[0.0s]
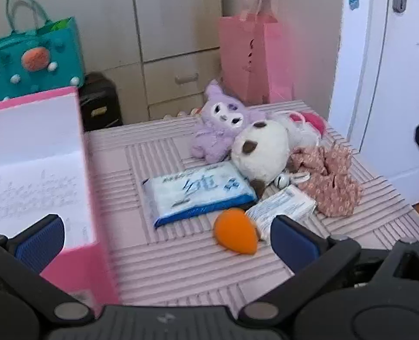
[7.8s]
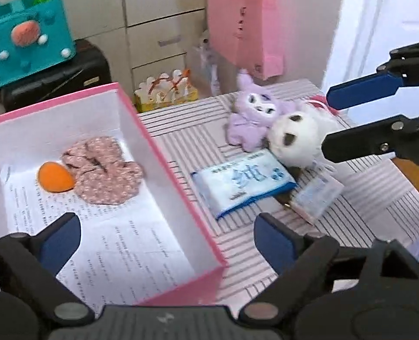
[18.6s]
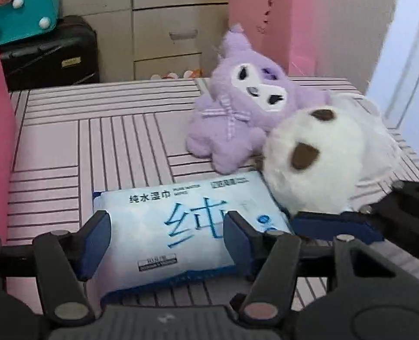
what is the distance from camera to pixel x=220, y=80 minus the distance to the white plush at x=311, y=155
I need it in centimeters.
Depth difference is 5.1 centimeters.
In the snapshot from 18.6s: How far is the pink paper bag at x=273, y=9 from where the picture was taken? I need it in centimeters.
Somewhere near 67.9 centimeters.
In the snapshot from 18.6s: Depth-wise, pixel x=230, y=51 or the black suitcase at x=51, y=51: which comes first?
Closer: pixel x=230, y=51
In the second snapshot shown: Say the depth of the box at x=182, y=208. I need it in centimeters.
Looks like 30.8 centimeters.
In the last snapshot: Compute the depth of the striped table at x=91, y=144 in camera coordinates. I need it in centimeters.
Depth: 25.4 centimeters.
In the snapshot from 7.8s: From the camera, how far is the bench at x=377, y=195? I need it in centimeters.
45.0 centimeters, roughly.
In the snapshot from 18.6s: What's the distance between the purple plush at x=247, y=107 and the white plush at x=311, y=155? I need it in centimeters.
Approximately 6.5 centimeters.
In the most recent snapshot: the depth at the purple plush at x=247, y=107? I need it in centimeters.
About 23.7 centimeters.
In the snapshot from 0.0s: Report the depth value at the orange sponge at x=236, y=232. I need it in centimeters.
Somewhere near 33.7 centimeters.
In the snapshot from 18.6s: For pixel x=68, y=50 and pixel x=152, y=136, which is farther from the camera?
That's pixel x=68, y=50.
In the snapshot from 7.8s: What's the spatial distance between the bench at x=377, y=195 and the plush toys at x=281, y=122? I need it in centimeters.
Roughly 18.9 centimeters in a straight line.
